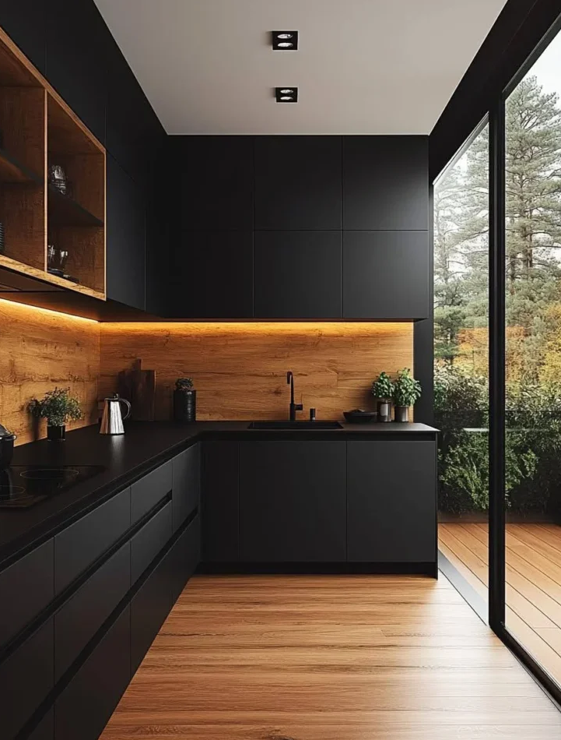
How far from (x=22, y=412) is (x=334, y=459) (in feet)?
5.81

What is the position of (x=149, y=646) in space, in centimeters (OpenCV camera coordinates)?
(-55, 116, 326)

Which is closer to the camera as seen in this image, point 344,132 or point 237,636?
point 237,636

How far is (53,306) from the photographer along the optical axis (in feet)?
12.2

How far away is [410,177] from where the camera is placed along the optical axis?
483 cm

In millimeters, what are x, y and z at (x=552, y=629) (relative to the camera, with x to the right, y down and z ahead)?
(984, 937, 2810)

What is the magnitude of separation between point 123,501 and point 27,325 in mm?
1357

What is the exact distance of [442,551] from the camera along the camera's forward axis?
16.5 ft

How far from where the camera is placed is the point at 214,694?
113 inches

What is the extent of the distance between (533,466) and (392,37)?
6.27ft

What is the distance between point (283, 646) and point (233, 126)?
2958 millimetres

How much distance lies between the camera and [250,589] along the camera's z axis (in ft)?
14.0

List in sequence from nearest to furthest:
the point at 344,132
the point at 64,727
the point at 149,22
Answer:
the point at 64,727 < the point at 149,22 < the point at 344,132

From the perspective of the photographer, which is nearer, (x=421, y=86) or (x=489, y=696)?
(x=489, y=696)

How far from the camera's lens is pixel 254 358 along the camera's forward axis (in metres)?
5.17

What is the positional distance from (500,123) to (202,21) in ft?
4.51

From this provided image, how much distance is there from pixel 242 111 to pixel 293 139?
534 millimetres

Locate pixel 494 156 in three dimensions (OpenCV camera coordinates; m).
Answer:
(0.97, -0.96, 3.51)

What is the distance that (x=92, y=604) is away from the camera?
2.25 metres

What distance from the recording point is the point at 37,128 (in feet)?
8.51

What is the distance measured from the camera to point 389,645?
3.38 m

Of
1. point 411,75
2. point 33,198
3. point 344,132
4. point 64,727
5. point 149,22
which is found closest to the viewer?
point 64,727
